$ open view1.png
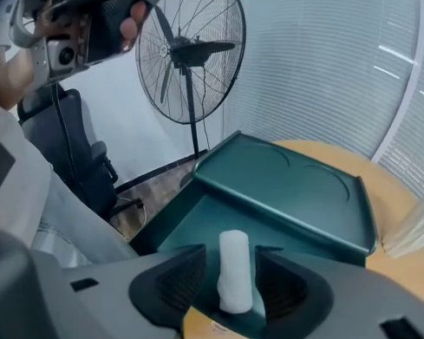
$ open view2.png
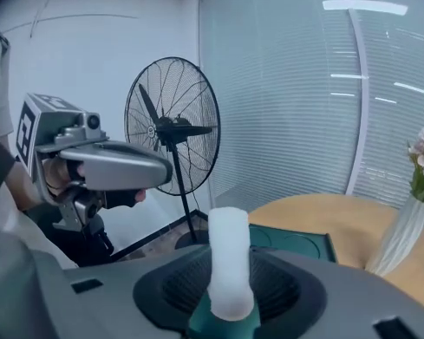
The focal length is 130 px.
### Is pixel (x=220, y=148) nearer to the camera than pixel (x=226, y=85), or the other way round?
pixel (x=226, y=85)

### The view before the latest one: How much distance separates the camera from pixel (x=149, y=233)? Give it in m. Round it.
0.14

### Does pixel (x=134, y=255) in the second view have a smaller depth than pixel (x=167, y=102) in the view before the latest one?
No

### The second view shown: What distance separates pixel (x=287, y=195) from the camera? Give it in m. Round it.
0.73

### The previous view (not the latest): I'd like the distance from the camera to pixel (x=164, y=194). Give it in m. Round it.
1.35

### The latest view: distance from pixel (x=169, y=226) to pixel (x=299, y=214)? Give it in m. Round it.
1.50

